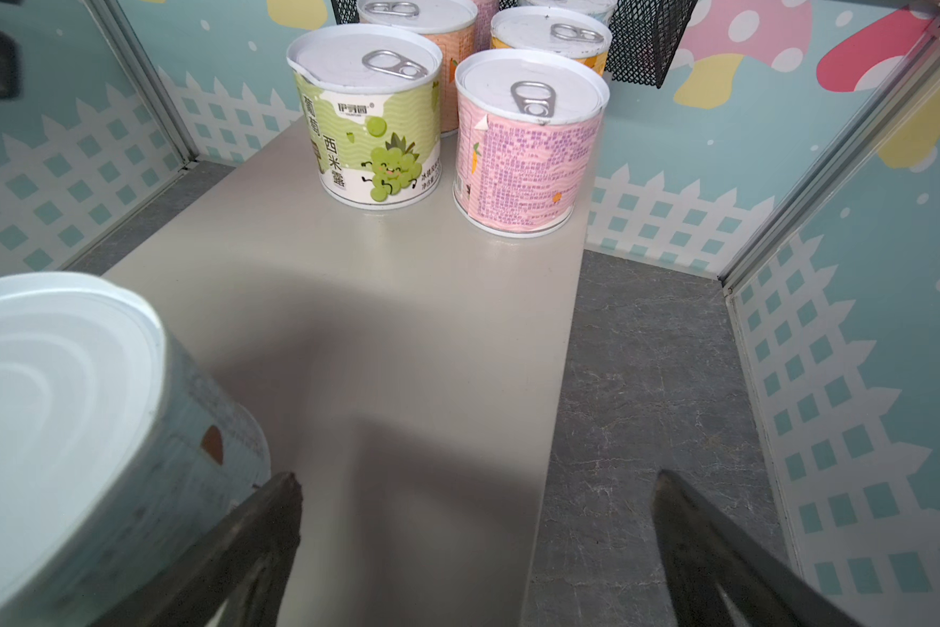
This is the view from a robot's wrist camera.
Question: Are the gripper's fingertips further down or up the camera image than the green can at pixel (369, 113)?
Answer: down

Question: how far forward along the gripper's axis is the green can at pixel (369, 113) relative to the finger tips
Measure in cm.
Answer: 12.2

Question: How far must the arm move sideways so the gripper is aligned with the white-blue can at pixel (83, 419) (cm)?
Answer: left by 7.4

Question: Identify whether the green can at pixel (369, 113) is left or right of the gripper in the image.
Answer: left

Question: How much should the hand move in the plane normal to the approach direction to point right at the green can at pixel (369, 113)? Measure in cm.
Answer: left by 4.7, then up by 8.2

